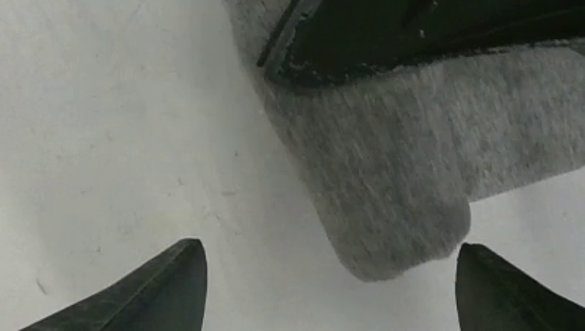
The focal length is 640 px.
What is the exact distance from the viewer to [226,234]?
0.665 feet

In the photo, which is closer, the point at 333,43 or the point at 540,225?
the point at 333,43

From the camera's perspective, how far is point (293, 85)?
15.8 centimetres

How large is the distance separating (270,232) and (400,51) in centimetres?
8.2

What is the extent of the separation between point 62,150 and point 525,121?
5.40 inches

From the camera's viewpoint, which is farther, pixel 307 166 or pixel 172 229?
pixel 172 229

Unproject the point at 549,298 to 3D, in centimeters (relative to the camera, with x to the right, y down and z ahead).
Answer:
(4.2, 2.2, 10.0)

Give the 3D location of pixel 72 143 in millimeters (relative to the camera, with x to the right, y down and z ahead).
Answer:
(-62, -6, 184)

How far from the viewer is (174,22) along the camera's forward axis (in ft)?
0.562

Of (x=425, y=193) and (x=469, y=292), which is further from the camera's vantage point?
(x=425, y=193)

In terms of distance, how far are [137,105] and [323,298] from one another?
90mm

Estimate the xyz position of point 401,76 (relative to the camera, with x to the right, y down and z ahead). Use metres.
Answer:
(0.028, -0.022, 0.159)

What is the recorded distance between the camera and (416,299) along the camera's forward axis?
0.728 ft

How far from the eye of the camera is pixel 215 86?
0.180m

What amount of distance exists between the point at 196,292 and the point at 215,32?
0.238 ft

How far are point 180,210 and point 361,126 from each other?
0.218ft

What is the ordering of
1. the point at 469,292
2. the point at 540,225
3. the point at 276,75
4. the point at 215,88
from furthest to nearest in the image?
the point at 540,225 → the point at 215,88 → the point at 276,75 → the point at 469,292

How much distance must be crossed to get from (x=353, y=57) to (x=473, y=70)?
0.048m

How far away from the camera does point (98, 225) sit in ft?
0.646

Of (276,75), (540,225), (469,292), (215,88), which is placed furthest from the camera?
(540,225)

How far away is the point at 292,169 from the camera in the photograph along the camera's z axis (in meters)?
0.194

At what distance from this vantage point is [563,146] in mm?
197

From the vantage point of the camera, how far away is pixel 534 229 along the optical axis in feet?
0.698
